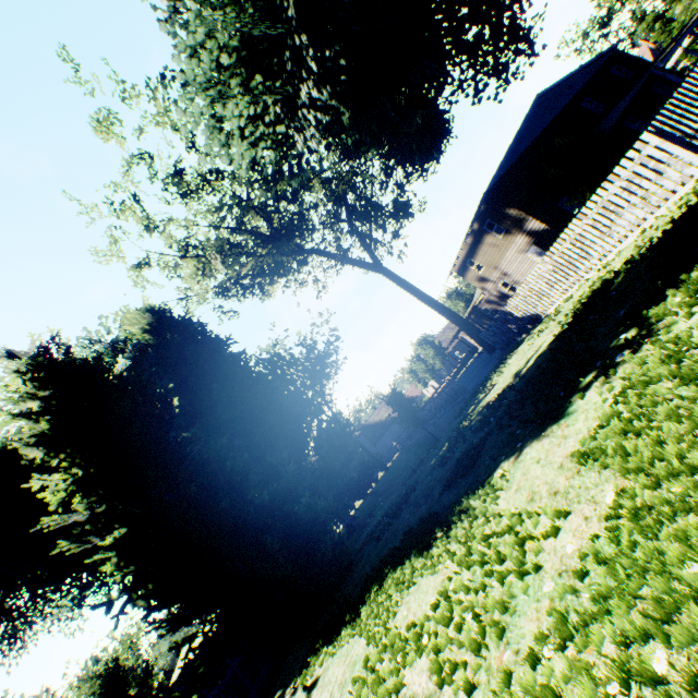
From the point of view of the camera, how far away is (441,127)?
16.6 metres

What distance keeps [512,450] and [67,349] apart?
17609 millimetres

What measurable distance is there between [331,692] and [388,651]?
182cm

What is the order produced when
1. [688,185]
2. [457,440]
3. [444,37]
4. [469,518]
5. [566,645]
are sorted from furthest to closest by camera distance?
[444,37]
[457,440]
[688,185]
[469,518]
[566,645]

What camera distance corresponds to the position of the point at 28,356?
47.5 ft

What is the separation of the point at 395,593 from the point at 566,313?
24.1 feet

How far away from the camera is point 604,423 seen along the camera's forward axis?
331cm

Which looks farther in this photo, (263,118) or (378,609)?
(263,118)

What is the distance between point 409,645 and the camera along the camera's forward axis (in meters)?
3.68

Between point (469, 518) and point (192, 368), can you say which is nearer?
point (469, 518)

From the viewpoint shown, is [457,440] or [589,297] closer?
[589,297]

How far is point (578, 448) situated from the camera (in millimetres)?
3422

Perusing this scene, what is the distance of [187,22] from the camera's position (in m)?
11.6

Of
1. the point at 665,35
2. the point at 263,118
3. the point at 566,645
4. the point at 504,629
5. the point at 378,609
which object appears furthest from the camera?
the point at 665,35

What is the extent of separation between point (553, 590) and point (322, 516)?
38.1 feet

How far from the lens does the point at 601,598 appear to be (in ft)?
6.35

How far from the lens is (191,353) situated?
27.8m

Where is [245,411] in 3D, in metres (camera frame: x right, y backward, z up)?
(-7.28, -24.66, -4.43)

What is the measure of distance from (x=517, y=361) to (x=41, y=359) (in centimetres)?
1601

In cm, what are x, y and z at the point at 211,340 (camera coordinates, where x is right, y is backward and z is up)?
(-1197, -3028, 71)

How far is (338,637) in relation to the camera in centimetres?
621

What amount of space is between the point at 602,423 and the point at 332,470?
24044 mm

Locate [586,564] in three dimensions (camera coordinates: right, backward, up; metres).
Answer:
(1.53, -2.26, -1.39)
